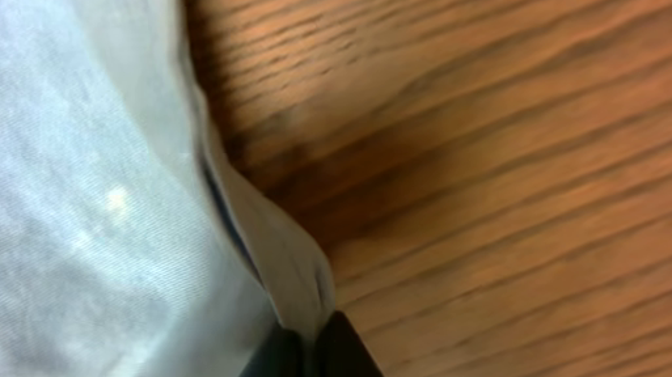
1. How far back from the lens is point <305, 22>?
Roughly 112 mm.
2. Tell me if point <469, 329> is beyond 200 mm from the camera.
nope
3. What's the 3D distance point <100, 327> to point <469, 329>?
I get 105 mm.
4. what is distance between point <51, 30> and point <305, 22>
Around 67 mm.
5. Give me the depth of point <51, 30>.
Estimated at 105 mm.
